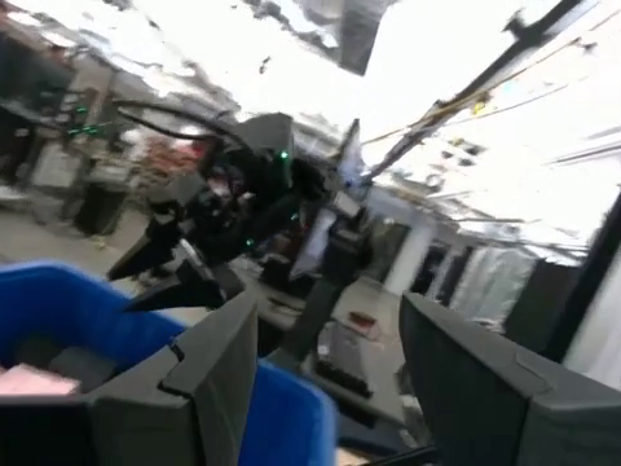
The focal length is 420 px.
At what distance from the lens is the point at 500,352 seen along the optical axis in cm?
7.2

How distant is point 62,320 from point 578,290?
2.374 feet

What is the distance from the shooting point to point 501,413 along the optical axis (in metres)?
0.064

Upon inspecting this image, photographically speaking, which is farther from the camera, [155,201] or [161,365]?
[155,201]

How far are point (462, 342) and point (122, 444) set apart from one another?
59 mm

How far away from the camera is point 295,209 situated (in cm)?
45.5

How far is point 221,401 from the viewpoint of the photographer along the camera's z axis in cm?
7.1

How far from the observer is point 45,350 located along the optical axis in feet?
1.736

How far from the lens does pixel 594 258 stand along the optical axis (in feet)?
1.928

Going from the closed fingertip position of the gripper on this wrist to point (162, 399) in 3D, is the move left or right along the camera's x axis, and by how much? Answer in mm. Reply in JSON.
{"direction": "left", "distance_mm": 25}

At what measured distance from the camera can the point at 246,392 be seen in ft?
0.293

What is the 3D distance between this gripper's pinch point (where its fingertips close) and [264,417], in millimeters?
473

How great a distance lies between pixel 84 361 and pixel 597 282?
691 mm

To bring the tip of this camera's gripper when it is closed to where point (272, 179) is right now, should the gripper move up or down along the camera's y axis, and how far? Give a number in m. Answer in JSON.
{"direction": "up", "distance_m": 0.074}

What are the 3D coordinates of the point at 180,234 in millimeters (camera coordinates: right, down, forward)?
(-137, 2, 436)

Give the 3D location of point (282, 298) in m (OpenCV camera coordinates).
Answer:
(-0.079, 0.183, 1.171)

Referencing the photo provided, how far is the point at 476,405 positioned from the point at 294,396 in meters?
0.487

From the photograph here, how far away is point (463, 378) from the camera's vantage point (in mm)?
75

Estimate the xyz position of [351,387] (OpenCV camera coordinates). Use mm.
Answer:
(94, 360, 976)

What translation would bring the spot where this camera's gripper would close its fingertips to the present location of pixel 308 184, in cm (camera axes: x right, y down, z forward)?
(-0.8, -7.3, 35.6)

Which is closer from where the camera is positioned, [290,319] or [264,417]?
[264,417]

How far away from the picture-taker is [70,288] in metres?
0.574

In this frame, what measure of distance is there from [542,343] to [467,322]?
24.23 inches

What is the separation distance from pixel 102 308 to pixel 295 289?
2.374 feet

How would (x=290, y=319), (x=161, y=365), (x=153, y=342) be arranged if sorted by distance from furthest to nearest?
(x=290, y=319), (x=153, y=342), (x=161, y=365)

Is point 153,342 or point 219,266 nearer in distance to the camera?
point 219,266

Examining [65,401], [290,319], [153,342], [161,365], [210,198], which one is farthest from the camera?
[290,319]
